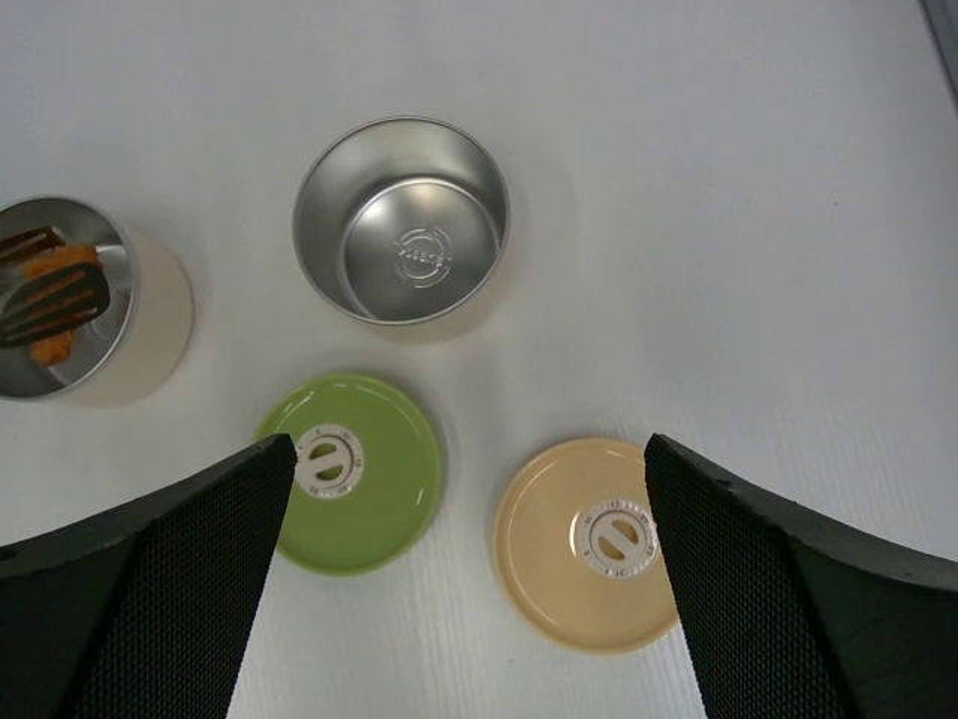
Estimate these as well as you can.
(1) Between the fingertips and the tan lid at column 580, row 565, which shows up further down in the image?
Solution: The tan lid at column 580, row 565.
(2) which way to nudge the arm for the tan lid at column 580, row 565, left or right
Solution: Right.
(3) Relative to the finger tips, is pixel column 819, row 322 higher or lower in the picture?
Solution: Higher.
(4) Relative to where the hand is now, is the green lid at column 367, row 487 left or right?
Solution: Left.
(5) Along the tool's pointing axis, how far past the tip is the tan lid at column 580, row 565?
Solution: Approximately 4.2 cm.
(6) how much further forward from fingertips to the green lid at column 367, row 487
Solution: Approximately 8.2 cm.
